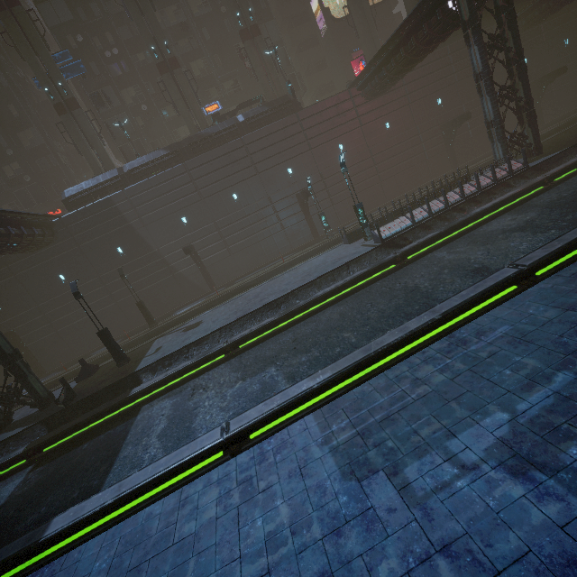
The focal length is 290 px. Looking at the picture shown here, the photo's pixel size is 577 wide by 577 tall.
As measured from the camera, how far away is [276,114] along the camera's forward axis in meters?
28.5

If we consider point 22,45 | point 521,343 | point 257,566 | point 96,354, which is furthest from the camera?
point 22,45

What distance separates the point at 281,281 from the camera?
19359 mm

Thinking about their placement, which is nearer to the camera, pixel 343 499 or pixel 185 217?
pixel 343 499

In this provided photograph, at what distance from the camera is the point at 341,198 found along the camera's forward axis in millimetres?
30828

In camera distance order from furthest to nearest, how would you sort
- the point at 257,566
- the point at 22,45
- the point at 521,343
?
the point at 22,45
the point at 521,343
the point at 257,566

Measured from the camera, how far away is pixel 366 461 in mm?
4824

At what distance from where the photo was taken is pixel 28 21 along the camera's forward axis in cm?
2633

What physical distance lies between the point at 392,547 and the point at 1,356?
1992 centimetres

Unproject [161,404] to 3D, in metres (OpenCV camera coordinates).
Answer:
(-5.65, 5.16, 12.86)

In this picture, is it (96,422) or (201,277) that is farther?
(201,277)

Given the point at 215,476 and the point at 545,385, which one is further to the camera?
the point at 215,476

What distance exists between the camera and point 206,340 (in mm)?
15680

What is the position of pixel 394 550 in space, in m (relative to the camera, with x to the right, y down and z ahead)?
(1.31, 3.24, 3.57)

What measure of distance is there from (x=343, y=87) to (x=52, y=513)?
49103 mm

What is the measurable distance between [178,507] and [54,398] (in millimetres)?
16248

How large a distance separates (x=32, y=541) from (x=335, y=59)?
5036cm

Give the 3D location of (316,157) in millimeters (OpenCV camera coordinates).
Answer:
(2929, -13527, 29750)

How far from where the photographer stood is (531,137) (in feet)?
64.8

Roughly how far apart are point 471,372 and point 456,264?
8.56m

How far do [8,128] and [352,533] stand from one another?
4885cm

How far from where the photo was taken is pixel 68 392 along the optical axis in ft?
50.5

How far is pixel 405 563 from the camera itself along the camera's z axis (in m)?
3.42
